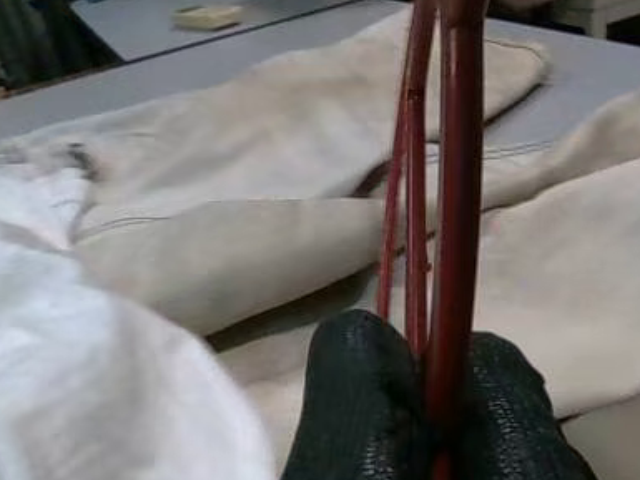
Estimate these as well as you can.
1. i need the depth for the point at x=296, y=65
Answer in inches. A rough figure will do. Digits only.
19
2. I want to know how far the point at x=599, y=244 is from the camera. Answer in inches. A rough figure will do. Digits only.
9
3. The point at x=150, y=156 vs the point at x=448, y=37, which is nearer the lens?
point at x=448, y=37
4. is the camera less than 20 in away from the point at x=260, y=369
yes
